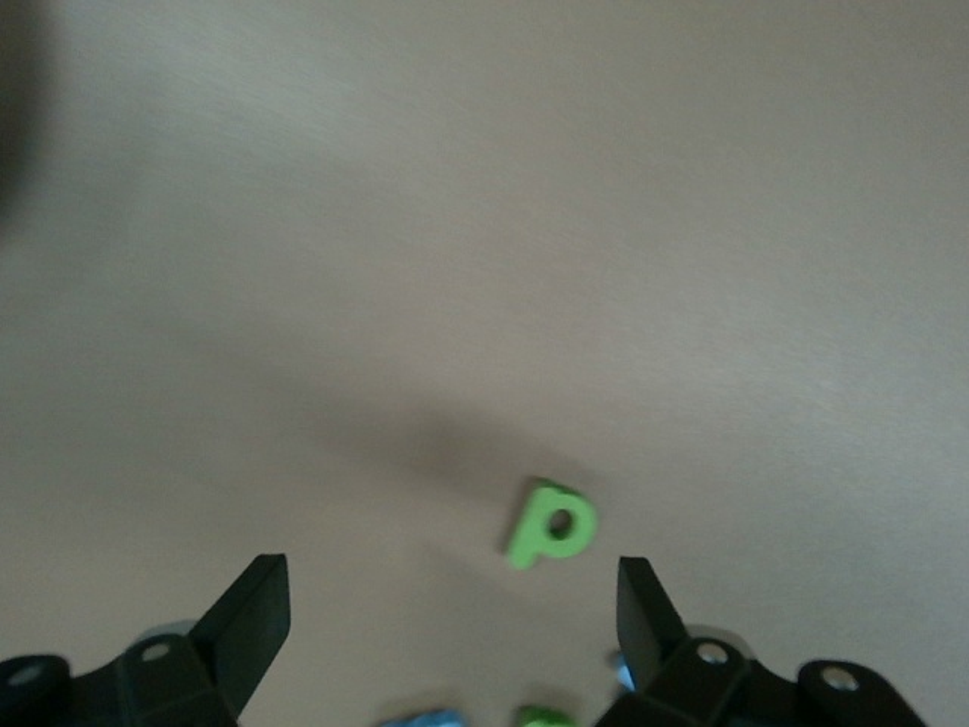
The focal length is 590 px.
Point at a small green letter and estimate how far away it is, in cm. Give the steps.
Pixel: (536, 536)
Endpoints: (521, 518), (584, 548)
Apparent span = sqrt((584 - 521)^2 + (548 - 518)^2) = 70 px
Physical span ≈ 2.5 cm
Depth = focal length * physical span / apparent span = 590 * 2.5 / 70 = 21.1 cm
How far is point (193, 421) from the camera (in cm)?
20.8
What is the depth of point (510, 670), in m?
0.222
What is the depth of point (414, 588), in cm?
21.7
